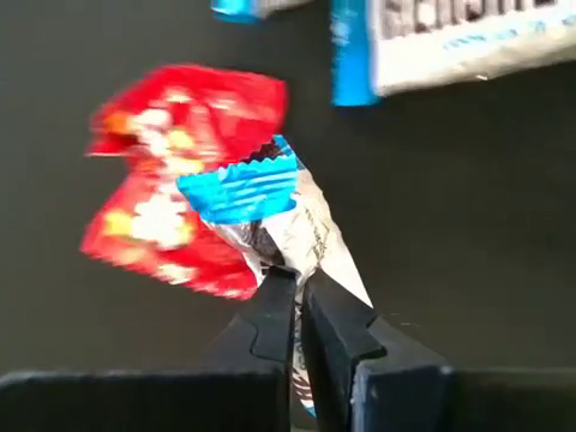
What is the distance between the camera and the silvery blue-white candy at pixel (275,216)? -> 3.7 inches
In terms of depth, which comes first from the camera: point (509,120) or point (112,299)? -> point (509,120)
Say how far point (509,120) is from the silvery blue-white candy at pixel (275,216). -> 2.9 inches
